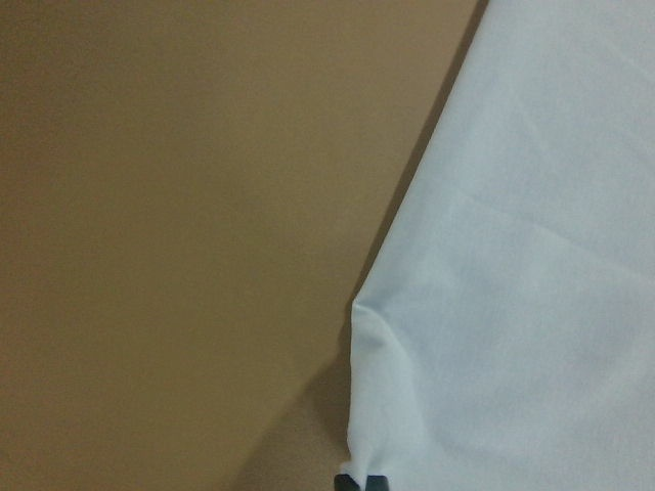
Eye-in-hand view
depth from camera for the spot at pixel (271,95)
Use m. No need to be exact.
Around 0.19m.
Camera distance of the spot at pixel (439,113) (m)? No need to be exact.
0.20m, roughly.
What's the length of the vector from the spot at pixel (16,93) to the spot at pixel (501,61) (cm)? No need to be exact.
19cm
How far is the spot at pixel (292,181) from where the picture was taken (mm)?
That's 192mm.
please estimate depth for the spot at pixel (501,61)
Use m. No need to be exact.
Roughly 0.20m from the viewpoint.
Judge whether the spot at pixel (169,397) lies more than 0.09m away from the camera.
Yes.
